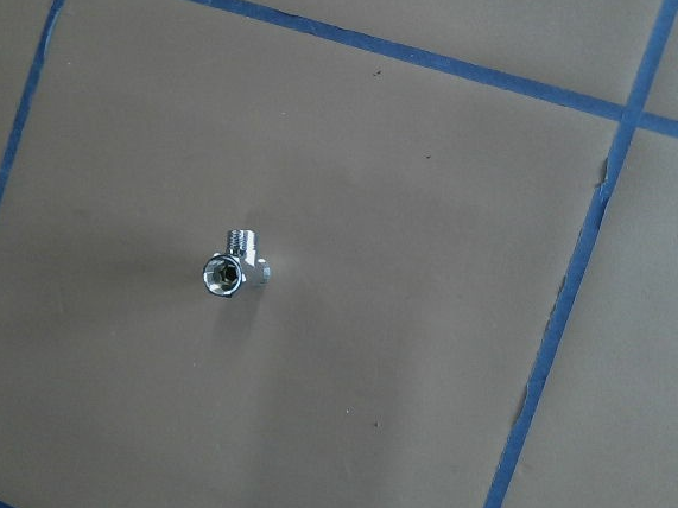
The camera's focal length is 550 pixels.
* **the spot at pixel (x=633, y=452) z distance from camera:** 32.9 cm
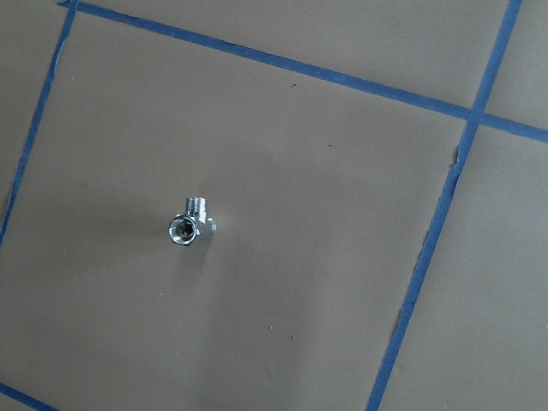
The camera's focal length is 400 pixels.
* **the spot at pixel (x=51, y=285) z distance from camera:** 39.7 cm
